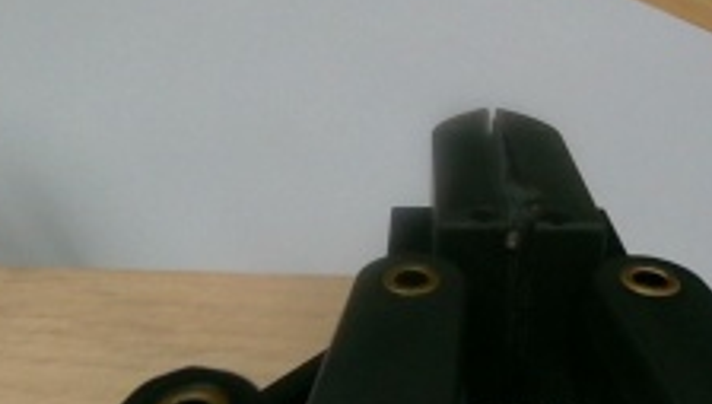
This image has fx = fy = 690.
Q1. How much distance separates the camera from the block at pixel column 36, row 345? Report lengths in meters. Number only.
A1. 0.103

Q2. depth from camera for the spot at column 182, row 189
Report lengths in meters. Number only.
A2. 0.294

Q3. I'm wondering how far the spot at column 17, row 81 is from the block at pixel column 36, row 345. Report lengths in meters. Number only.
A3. 0.286

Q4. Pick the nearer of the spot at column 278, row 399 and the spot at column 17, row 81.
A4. spot at column 278, row 399

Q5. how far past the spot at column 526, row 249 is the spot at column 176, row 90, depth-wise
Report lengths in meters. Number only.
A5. 0.265

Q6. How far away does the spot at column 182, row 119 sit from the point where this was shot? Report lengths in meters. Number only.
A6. 0.326

